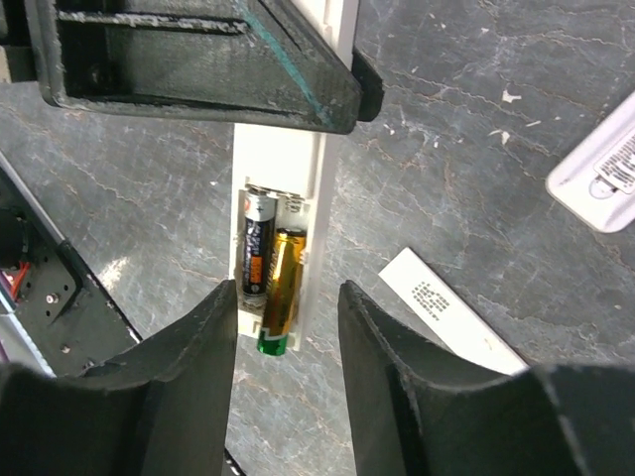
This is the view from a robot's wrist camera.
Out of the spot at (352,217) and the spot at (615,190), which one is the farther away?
spot at (352,217)
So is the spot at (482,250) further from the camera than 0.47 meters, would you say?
nope
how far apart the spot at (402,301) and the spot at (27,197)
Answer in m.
0.401
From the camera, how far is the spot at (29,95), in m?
0.430
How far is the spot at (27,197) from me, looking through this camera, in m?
0.438
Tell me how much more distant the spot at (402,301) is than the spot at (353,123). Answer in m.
0.197
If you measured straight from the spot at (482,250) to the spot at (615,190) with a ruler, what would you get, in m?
0.079
